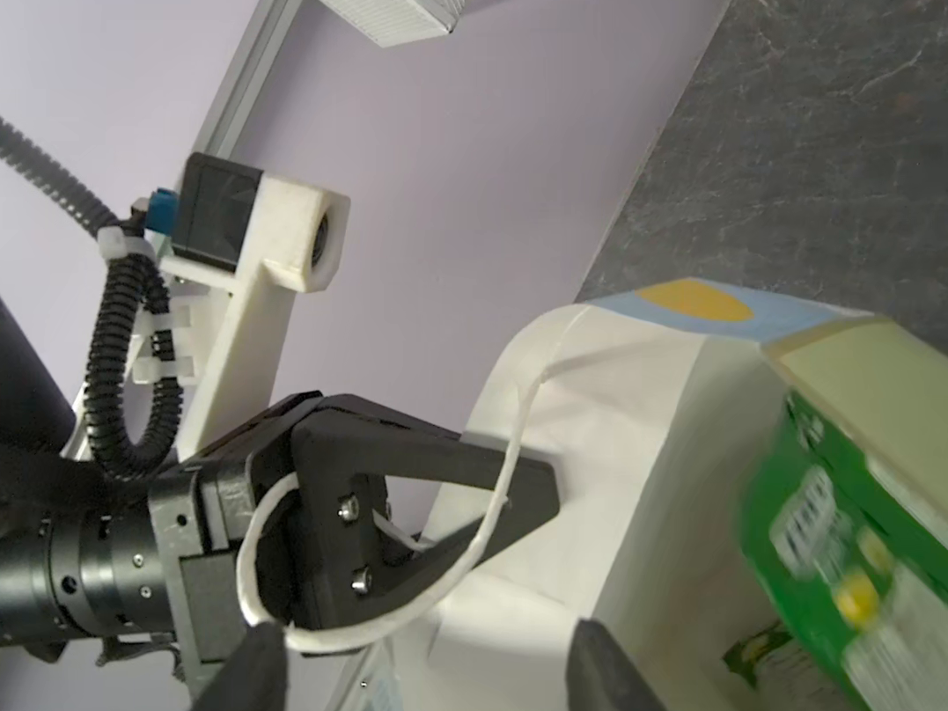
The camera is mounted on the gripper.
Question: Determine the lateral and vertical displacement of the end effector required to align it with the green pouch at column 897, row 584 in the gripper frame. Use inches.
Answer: 5.5in to the right; 2.1in down.

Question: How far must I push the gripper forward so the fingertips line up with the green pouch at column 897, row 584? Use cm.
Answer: 6.2cm.

